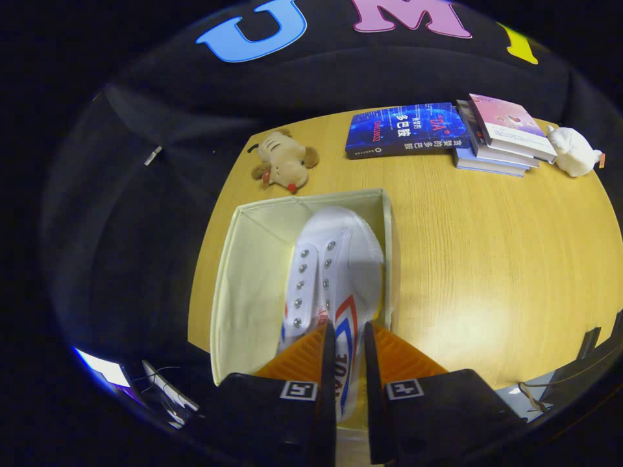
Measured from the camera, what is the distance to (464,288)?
0.256 m

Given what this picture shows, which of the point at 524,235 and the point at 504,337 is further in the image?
the point at 524,235

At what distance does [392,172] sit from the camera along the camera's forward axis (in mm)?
404

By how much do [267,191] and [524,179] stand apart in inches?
24.08

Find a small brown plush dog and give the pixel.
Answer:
[284,160]

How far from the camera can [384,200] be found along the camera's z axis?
18.9 centimetres

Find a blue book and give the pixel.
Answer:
[405, 130]

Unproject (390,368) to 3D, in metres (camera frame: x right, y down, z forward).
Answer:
(0.034, 0.074, 0.077)

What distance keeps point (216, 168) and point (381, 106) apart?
81.2cm

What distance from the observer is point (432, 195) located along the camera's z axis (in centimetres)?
34.6

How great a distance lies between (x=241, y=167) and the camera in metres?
0.680

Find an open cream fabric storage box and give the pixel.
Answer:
(249, 286)

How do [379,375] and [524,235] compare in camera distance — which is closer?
[379,375]

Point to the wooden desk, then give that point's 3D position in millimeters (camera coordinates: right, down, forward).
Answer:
(483, 259), at (273, 47, 259)

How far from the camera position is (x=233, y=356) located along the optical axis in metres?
0.227

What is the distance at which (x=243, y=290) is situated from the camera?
27.5 cm

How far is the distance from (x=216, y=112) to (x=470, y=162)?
91.5 cm

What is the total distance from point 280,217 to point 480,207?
34.5cm

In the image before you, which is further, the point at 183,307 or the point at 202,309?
the point at 183,307

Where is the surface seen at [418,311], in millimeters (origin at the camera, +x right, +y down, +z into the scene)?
(159, 138, 277)

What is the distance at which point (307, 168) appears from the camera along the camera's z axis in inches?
19.89

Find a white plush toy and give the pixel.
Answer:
[574, 151]

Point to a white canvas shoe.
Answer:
[334,259]
